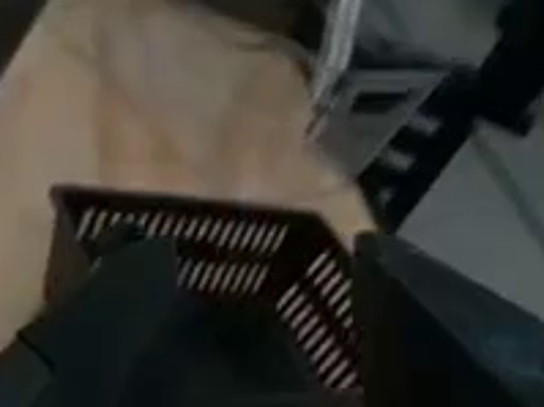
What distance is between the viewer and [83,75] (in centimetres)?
57.3

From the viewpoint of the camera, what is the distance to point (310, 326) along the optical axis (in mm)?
445

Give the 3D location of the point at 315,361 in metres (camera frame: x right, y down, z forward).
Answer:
(0.019, 0.075, 0.437)

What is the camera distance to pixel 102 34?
63.8 centimetres

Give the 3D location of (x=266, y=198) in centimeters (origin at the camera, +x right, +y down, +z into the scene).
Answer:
(-0.5, -0.4, 56.5)

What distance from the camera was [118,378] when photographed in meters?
0.069

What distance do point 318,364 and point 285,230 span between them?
2.59 inches

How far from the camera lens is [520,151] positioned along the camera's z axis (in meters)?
3.613

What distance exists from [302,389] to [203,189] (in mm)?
154

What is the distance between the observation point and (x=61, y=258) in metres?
0.352

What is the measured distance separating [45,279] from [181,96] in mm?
273

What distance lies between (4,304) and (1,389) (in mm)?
326

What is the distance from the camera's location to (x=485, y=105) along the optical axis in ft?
3.091

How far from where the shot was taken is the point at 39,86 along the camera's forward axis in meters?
0.531

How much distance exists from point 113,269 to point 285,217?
13.72 inches

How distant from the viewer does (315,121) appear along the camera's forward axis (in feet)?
2.275

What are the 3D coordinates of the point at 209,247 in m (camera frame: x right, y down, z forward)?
(-0.031, 0.020, 0.422)
